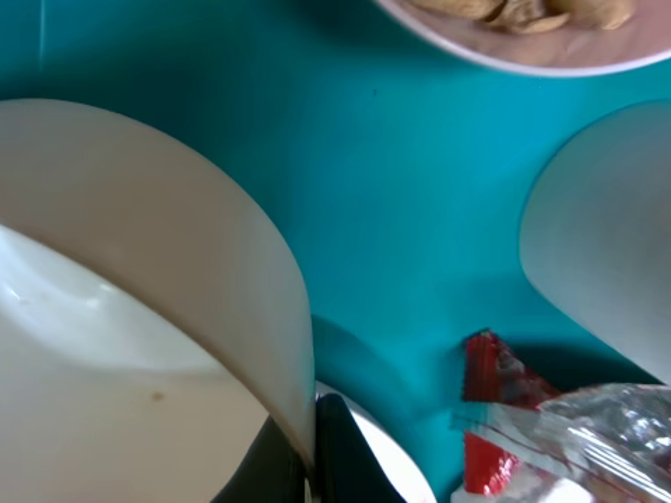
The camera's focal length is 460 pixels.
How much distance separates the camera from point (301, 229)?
I'd estimate 153 mm.
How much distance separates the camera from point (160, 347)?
I'd estimate 146 mm.
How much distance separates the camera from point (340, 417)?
I'd estimate 79 mm.
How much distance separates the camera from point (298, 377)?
I'd estimate 83 mm.
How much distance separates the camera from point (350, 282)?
I'd estimate 162 mm.
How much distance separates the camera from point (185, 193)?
I'd estimate 84 mm.
